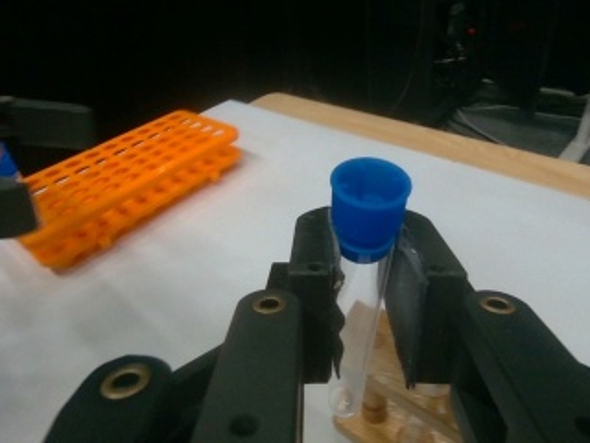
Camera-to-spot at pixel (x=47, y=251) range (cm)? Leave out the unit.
37.1
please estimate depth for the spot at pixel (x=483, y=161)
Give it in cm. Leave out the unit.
46.2
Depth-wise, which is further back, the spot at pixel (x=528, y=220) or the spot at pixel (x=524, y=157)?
spot at pixel (x=524, y=157)
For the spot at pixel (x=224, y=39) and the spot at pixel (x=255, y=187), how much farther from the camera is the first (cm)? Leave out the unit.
94.9
